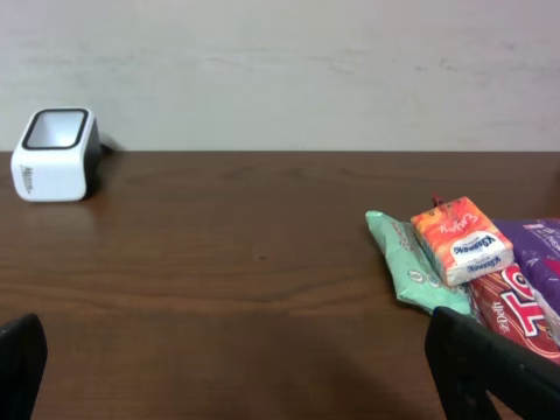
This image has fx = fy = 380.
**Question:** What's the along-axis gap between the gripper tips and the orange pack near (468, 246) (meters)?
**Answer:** Estimated 0.196 m.

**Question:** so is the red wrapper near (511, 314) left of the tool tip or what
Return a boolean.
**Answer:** false

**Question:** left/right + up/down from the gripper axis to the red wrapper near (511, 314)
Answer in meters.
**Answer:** In the tool frame, pointing the fingers straight at the red wrapper near (511, 314) calls for a shift of 0.208 m to the right and 0.116 m down.

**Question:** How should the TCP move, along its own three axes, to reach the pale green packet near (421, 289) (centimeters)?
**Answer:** It's 15.7 cm to the right, 11.9 cm down and 18.4 cm forward.

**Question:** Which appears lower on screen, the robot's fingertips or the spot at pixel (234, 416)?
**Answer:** The spot at pixel (234, 416) is lower in the photo.

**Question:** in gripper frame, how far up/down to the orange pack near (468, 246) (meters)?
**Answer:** The up/down offset of the orange pack near (468, 246) from the tool axis, in gripper coordinates, is 0.085 m down.

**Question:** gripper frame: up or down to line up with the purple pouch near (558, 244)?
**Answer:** In the gripper's frame, pointing straight at the purple pouch near (558, 244) requires the gripper to move down.

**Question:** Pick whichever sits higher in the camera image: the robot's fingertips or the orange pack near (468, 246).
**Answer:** The orange pack near (468, 246) is higher in the camera image.

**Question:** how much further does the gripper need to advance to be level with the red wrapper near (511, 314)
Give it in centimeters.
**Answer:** 15.1 cm from the fingertips.

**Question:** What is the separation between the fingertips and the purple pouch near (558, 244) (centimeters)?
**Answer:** 35.6 cm away.

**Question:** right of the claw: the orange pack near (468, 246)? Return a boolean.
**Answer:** true

